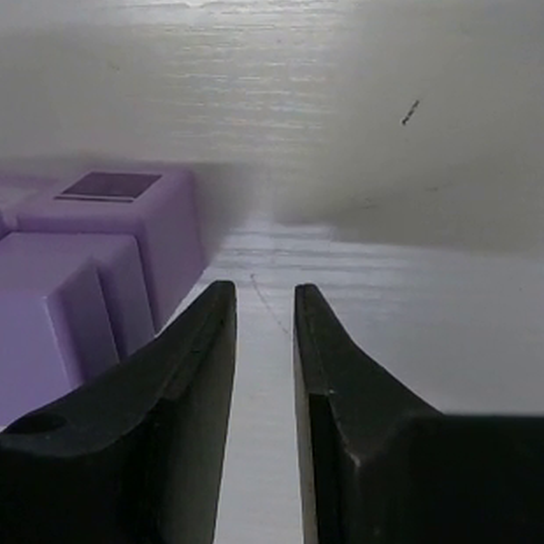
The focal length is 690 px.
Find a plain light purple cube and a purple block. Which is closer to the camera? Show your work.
Plain light purple cube: at (146, 204), depth ≈ 14.8 cm
Purple block: at (18, 320), depth ≈ 11.7 cm
Depths: 11.7 < 14.8
Closer: purple block
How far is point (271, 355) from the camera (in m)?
0.182
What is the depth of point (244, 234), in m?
0.170
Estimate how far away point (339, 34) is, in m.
0.145
